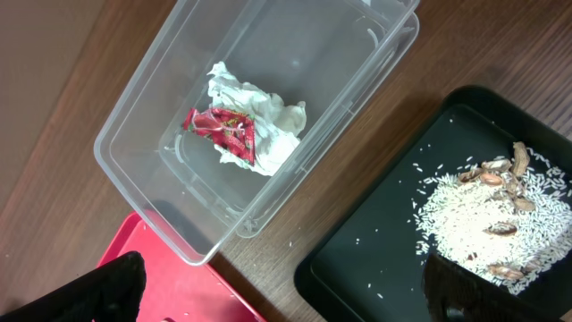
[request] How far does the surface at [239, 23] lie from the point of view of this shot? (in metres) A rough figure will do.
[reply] 0.36 metres
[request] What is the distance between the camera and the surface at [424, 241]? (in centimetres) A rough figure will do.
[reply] 30 centimetres
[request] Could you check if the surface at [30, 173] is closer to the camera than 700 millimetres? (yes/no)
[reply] yes
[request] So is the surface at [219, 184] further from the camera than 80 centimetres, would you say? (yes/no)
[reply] no
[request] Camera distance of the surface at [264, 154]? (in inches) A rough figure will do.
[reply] 13 inches
